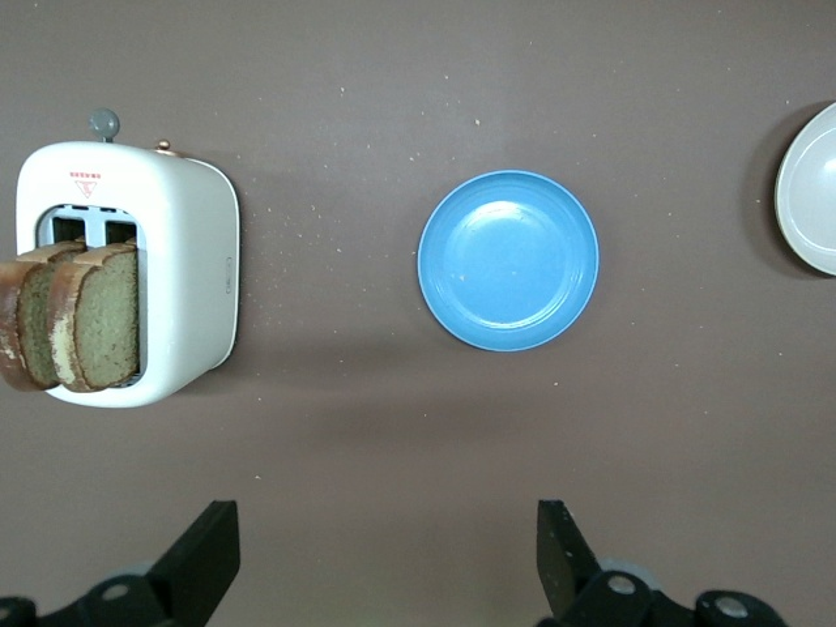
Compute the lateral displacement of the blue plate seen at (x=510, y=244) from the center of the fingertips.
right 10.7cm
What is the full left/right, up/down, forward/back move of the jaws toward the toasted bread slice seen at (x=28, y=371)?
left 27.0cm; up 0.8cm; forward 19.3cm
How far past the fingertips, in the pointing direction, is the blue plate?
around 41.1cm
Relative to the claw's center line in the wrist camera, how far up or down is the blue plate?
up 10.9cm
